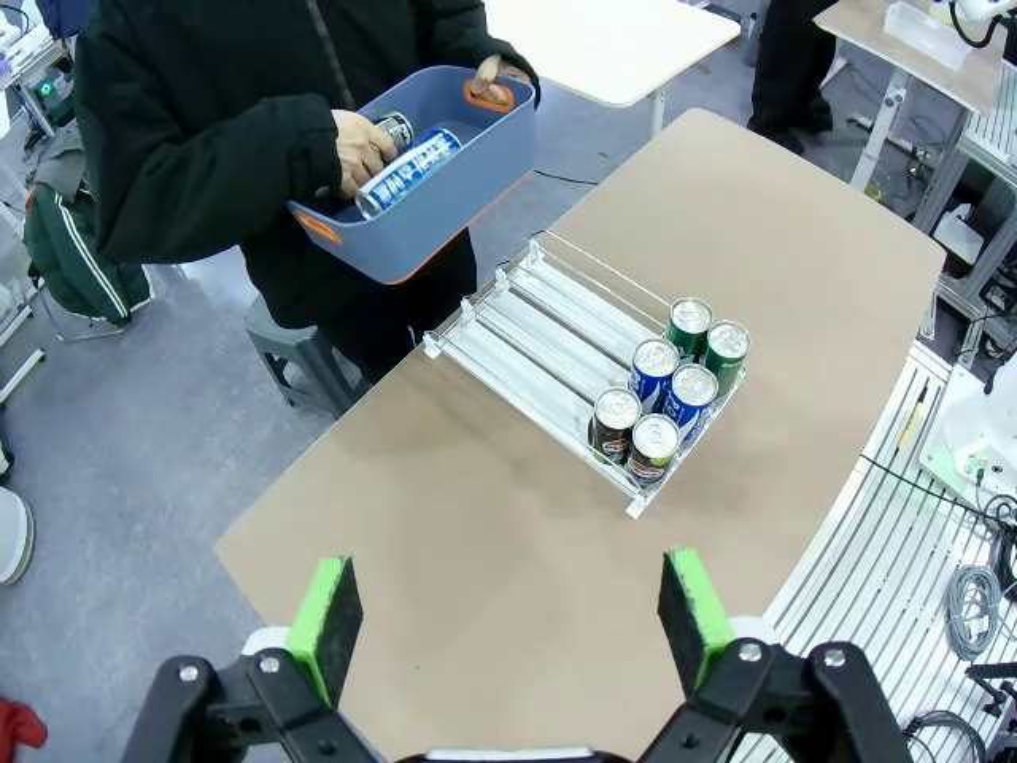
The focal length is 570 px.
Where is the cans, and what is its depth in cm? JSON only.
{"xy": [677, 393], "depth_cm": 59.7}
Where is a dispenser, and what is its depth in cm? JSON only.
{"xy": [549, 325], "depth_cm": 81.6}
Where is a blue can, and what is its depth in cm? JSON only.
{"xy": [407, 174], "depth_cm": 57.8}
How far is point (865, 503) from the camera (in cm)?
77.6
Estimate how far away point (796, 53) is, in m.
1.76
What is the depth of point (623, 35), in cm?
122.0
